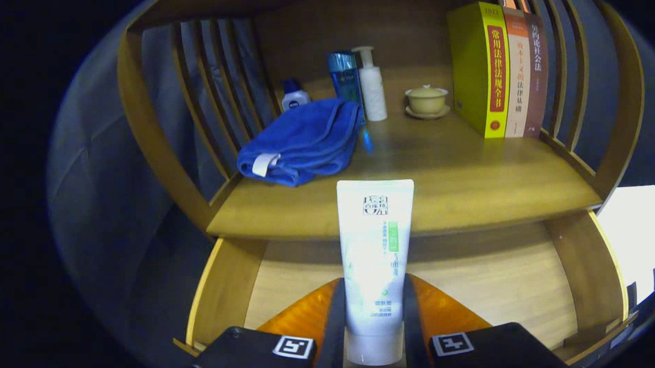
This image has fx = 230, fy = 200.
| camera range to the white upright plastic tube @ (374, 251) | 11.8 centimetres |
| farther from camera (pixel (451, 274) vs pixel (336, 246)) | Pixel (336, 246) |
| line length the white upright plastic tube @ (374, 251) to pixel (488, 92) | 31.1 centimetres |
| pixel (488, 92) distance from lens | 24.2 centimetres |
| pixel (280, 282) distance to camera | 33.5 centimetres |
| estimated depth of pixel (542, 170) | 19.6 centimetres |
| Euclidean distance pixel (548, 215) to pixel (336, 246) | 31.3 centimetres |
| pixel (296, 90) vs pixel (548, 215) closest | Pixel (548, 215) |
